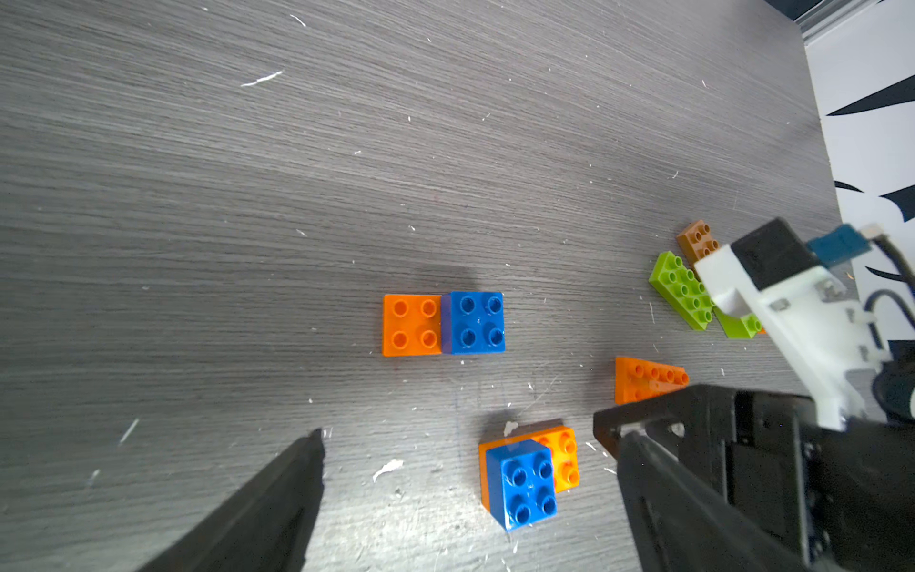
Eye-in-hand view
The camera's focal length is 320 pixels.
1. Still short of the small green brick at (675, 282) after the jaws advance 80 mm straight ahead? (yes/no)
yes
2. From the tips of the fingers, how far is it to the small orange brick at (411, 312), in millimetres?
roughly 97 mm
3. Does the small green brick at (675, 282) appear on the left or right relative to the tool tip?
My answer: right.
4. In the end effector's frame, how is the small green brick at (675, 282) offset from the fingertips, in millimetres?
It's 181 mm right, 39 mm down and 178 mm forward.
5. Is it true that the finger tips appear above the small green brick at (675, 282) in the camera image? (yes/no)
No.
